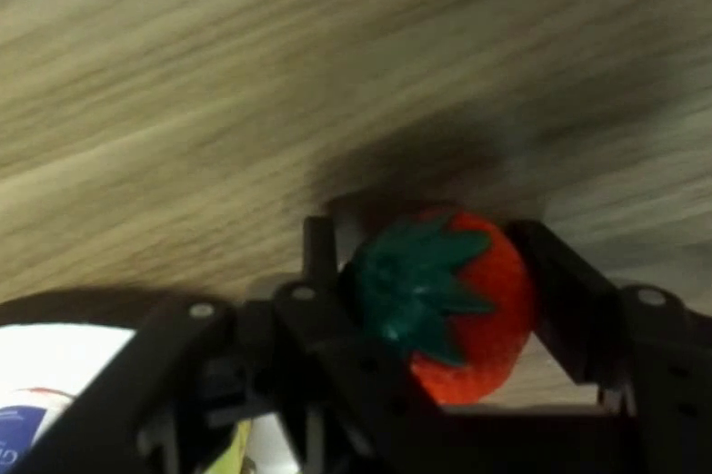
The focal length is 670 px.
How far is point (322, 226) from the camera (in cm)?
15.5
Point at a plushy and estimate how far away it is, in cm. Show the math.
Pixel: (464, 299)
Opposite edges: (383, 230), (515, 363)
Span in the image = √((515 − 383)² + (363 − 230)²) = 187 px
Real span ≈ 3.9 cm
Distance from the camera = focal length × real span ÷ span in the image = 670 × 3.9 ÷ 187 = 14.0 cm
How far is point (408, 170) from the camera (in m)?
0.16
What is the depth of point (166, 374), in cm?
10.0
